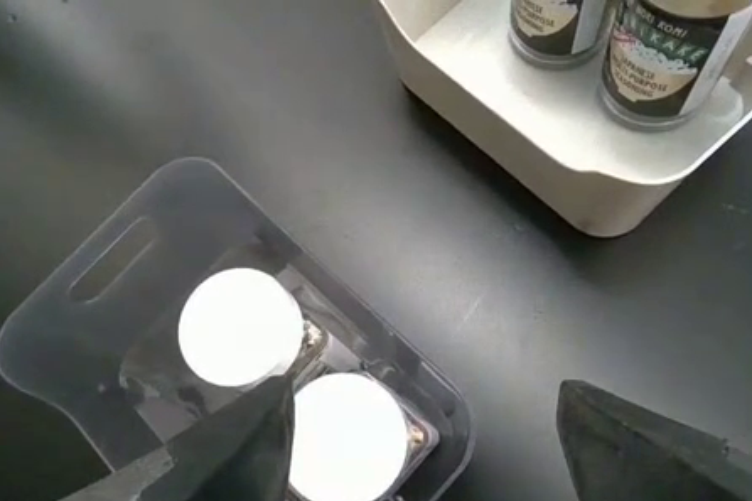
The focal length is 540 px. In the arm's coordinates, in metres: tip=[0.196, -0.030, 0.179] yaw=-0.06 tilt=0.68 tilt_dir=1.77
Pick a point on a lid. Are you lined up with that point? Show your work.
Lid: pixel (241, 319)
Where the gripper would land if it went straight down: (469, 441)
Error right in the image ≈ -0.078 m
Error up in the image ≈ 0.039 m
Image right, in the arm's axes = (cos(yaw), sin(yaw)) = (cos(-0.06), sin(-0.06)) = (0.998, -0.060)
Image up, in the arm's axes = (-sin(yaw), cos(yaw)) = (0.060, 0.998)
Move = error right * image right + error up * image up = -0.078 * (0.998, -0.060) + 0.039 * (0.060, 0.998) = (-0.076, 0.044) m
Target = tip + move = (0.196, -0.030) + (-0.076, 0.044) = (0.120, 0.014) m
Length of the move = sqrt((-0.076)^2 + 0.044^2) = 0.088 m
Lined up (within 0.02 m)? 0.088 >= 0.02, so no
